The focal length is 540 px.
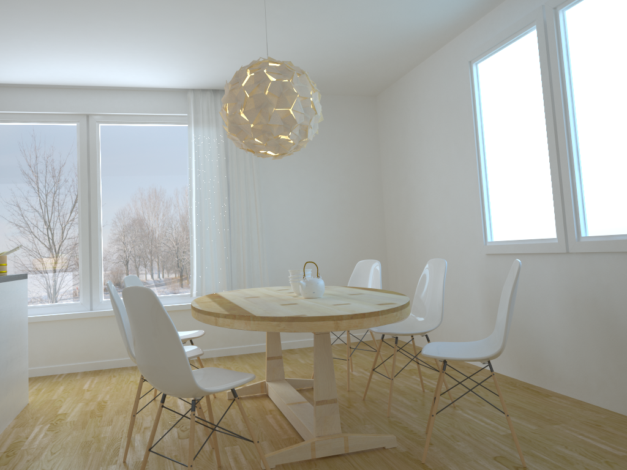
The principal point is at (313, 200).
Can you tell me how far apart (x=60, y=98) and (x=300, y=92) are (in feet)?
10.3

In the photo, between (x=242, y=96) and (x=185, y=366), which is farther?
(x=242, y=96)

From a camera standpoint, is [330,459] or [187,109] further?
[187,109]

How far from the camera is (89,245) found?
5.26 meters

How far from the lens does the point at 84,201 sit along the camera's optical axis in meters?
5.26

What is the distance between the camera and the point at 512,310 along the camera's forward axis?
2.52 meters

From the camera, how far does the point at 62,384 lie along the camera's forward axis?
4.54m

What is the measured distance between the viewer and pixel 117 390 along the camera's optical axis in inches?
167

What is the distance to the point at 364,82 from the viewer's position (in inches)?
222

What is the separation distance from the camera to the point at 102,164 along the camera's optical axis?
5.37m

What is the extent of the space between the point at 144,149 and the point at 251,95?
2.71 m

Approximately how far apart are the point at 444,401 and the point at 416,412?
29cm

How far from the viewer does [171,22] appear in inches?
155

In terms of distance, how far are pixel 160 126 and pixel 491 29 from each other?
332 centimetres

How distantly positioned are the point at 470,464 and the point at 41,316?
4.07 metres

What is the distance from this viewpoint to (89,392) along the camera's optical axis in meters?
4.21

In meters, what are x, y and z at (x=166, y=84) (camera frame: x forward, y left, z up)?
(5.33, 1.44, 1.14)

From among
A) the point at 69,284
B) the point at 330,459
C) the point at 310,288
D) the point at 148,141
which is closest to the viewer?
the point at 330,459

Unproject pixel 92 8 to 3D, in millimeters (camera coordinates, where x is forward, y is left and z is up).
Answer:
(3639, 1482, 1294)

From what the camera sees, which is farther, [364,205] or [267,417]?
[364,205]

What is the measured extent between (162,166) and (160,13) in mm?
2056

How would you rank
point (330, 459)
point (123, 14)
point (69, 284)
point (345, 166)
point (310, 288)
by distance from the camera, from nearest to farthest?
point (330, 459) < point (310, 288) < point (123, 14) < point (69, 284) < point (345, 166)

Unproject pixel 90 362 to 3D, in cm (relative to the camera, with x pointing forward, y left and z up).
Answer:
(507, 208, -151)
